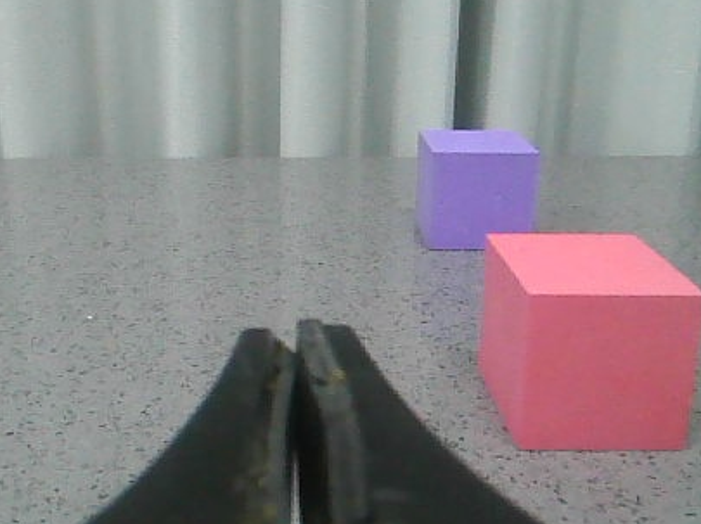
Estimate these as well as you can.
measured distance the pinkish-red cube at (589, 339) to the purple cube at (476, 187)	0.201 m
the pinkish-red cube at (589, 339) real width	0.083 m
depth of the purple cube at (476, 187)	0.484 m
